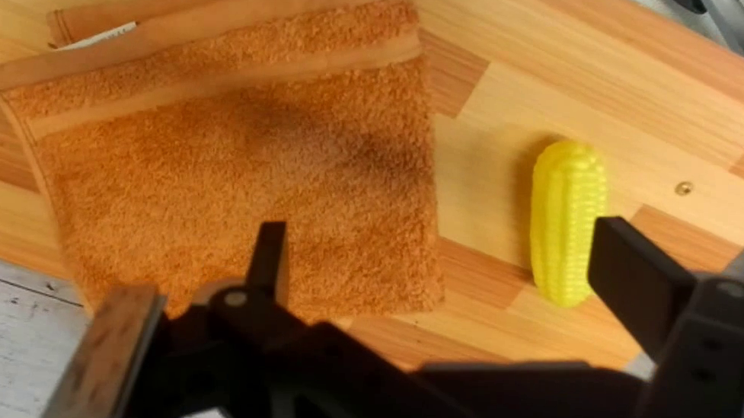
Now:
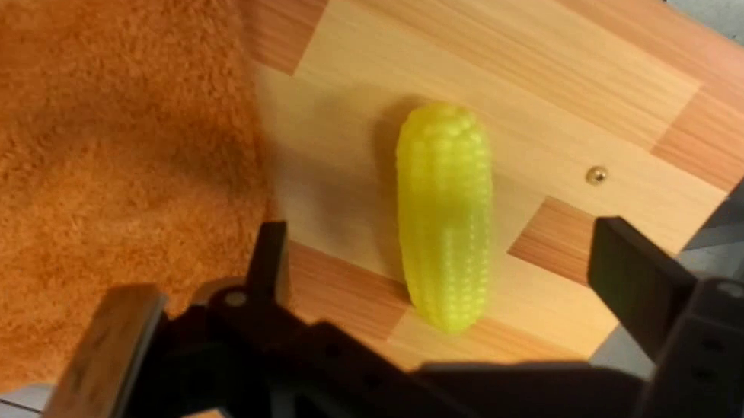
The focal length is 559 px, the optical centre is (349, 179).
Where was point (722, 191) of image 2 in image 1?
out of view
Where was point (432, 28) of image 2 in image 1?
[564, 84]
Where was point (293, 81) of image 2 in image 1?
[455, 122]
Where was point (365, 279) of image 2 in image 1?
[494, 266]
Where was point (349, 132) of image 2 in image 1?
[494, 159]
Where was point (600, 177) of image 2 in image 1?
[686, 190]
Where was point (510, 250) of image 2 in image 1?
hidden
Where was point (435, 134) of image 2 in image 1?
[568, 166]
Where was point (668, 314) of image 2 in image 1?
on the gripper
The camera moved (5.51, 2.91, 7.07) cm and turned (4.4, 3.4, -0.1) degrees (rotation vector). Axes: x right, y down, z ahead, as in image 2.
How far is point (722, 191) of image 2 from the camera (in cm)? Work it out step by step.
Same point in image 1: out of view, so can't triangulate
Depth ~ 23.5 cm
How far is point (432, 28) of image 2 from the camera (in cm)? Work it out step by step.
Same point in image 1: (564, 84)
Lens distortion: small
With the camera's turn undone = (564, 84) rotated by (-4.4, -3.4, 0.1) degrees = (525, 130)
Parallax in y = 130 - 28 = 102 px
Pixels from centre = 130 - 179 = -49 px
Depth = (focal length * move down - pixels from centre * move ahead) / parallax = (559 * 2.91 - (-49) * 7.07) / 102 = (1626.69 - (-346.43)) / 102 = 1973.12 / 102 = 19.3 cm
